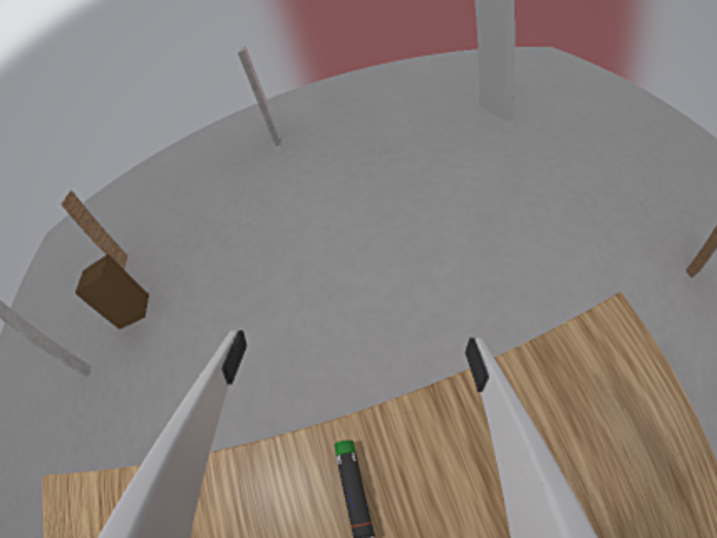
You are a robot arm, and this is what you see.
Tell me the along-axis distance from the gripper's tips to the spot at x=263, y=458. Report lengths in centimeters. Approx. 3.4 centimeters.
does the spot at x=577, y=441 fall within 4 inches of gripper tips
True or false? false
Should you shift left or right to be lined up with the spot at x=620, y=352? Right, that's it.
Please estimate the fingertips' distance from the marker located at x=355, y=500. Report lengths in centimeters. 14.4 centimeters away.
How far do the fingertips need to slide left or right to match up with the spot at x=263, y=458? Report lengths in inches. 3.1 inches left, more or less.
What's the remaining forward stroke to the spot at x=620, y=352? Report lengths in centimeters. 6.6 centimeters in the pointing direction.
